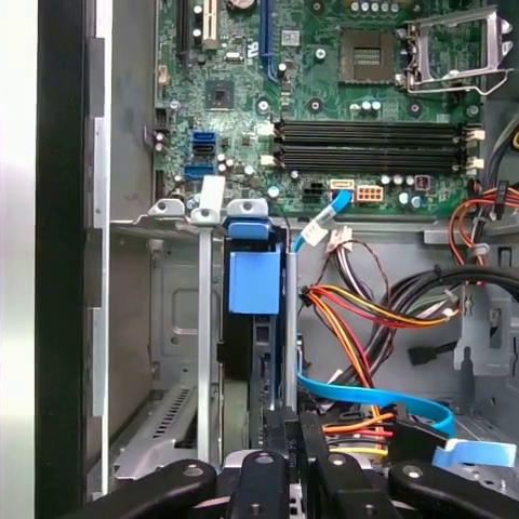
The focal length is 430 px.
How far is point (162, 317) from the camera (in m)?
0.344
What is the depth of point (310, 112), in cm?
32.9
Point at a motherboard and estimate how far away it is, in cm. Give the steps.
Position in the image: (284, 100)
Endpoints: (156, 108), (480, 108)
Size in the image = 480 - 156 = 324 px
True size ≈ 24.8 cm
Depth = focal length × true size / size in the image = 430 × 24.8 / 324 = 32.9 cm
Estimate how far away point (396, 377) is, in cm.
34.8
